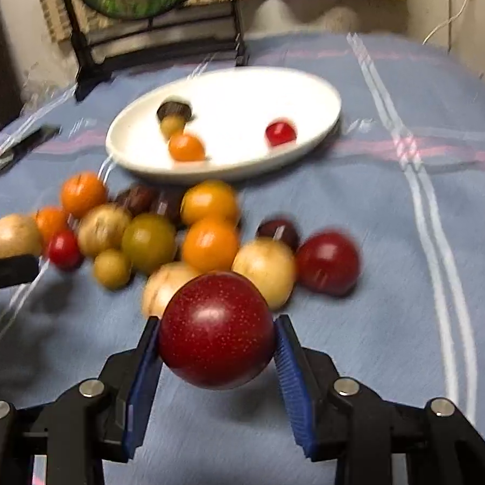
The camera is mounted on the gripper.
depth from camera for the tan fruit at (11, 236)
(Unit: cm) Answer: 17.7
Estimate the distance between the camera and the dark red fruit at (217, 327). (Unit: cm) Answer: 9.4
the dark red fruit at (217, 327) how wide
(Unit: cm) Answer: 3.6
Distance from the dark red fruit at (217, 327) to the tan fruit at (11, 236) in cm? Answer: 15.6
